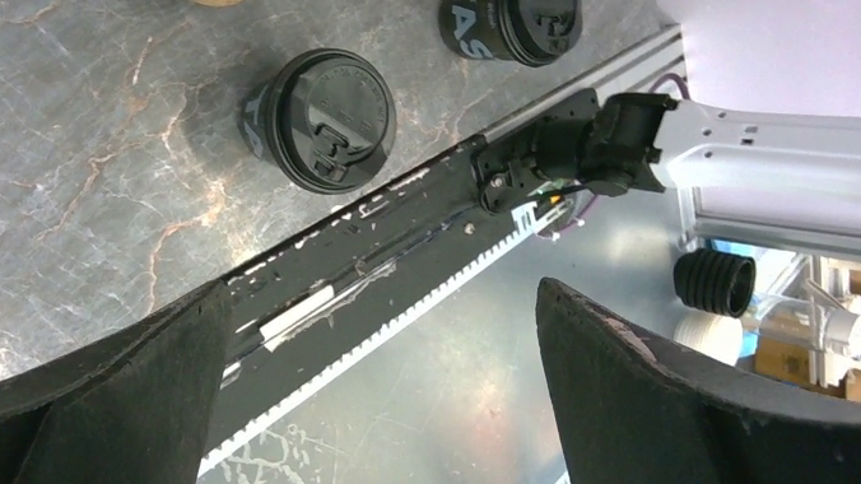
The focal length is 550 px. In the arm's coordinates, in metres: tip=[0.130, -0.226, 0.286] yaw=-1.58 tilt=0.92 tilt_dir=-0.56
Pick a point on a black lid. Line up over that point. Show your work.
Black lid: pixel (333, 129)
Spot straight below the gripper: (149, 206)
Error right in the image ≈ 0.088 m
Error up in the image ≈ 0.051 m
Image right, in the arm's axes = (cos(yaw), sin(yaw)) = (cos(-1.58), sin(-1.58)) = (-0.009, -1.000)
Image up, in the arm's axes = (-sin(yaw), cos(yaw)) = (1.000, -0.009)
Move = error right × image right + error up × image up = 0.088 × (-0.009, -1.000) + 0.051 × (1.000, -0.009) = (0.050, -0.088) m
New position = tip + move = (0.130, -0.226) + (0.050, -0.088) = (0.180, -0.314) m
Length of the move = √(0.050² + (-0.088)²) = 0.101 m
Lined up before the move (within 0.02 m)? 0.101 ≥ 0.02, so no
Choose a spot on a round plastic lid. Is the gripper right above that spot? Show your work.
Round plastic lid: pixel (547, 12)
Spot straight below the gripper: (149, 206)
Error right in the image ≈ 0.276 m
Error up in the image ≈ 0.144 m
Image right, in the arm's axes = (cos(yaw), sin(yaw)) = (cos(-1.58), sin(-1.58)) = (-0.009, -1.000)
Image up, in the arm's axes = (-sin(yaw), cos(yaw)) = (1.000, -0.009)
Move = error right × image right + error up × image up = 0.276 × (-0.009, -1.000) + 0.144 × (1.000, -0.009) = (0.142, -0.277) m
New position = tip + move = (0.130, -0.226) + (0.142, -0.277) = (0.272, -0.503) m
Length of the move = √(0.142² + (-0.277)²) = 0.311 m
Lined up (within 0.02 m)? 0.311 ≥ 0.02, so no
